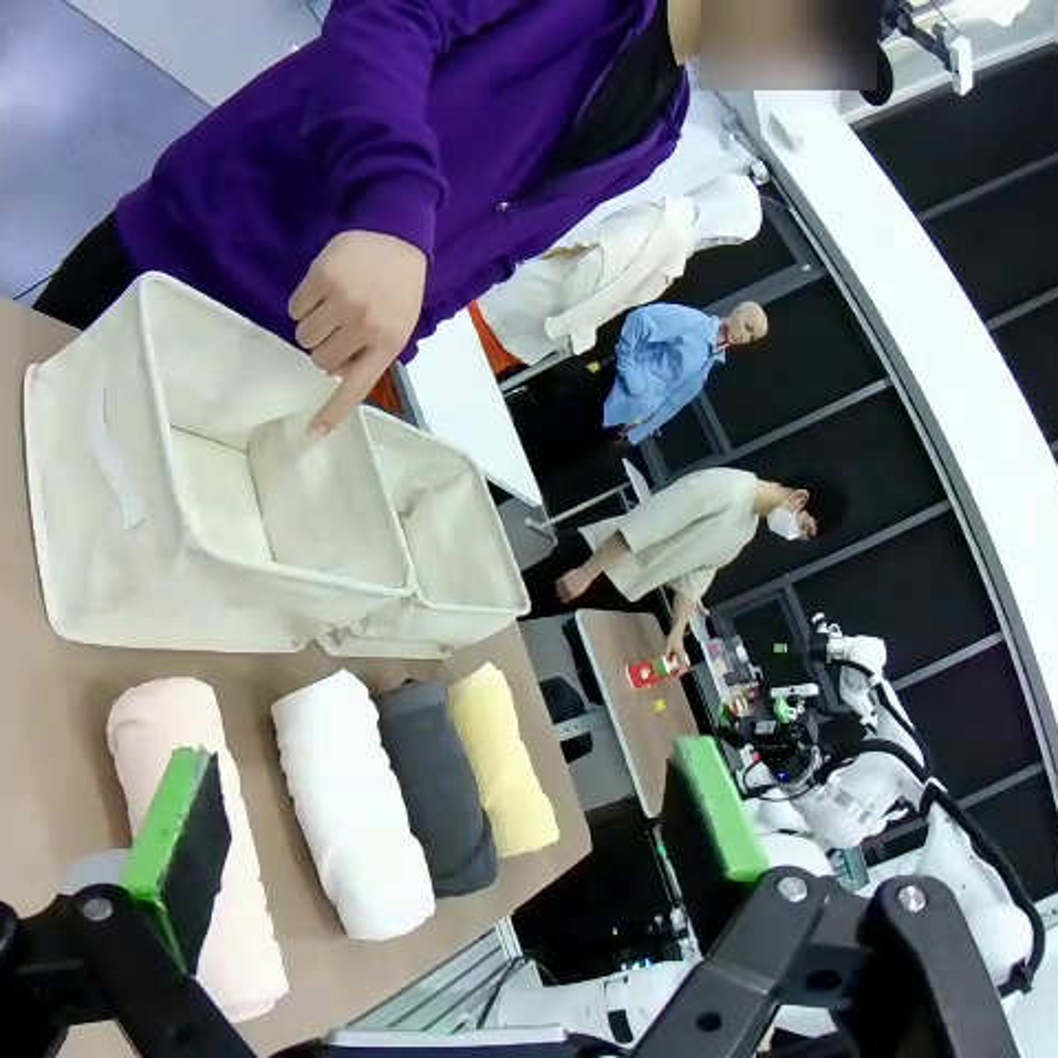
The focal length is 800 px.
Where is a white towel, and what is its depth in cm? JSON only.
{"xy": [344, 792], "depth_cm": 58.6}
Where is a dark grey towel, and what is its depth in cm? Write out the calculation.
Position in the image: (424, 748)
Edges: (405, 686), (470, 892)
Size in pixels = √((470 − 405)² + (892 − 686)²) = 216 px
True size ≈ 20.2 cm
Distance from the camera = focal length × true size / size in pixels = 800 × 20.2 / 216 = 74.8 cm
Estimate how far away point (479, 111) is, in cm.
68.0
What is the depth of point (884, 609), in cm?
373.6
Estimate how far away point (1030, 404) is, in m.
3.364
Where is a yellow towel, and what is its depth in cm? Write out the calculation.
Position in the image: (516, 805)
Edges: (472, 676), (531, 849)
Size in pixels = √((531 − 472)² + (849 − 676)²) = 183 px
True size ≈ 20.8 cm
Distance from the camera = focal length × true size / size in pixels = 800 × 20.8 / 183 = 90.9 cm
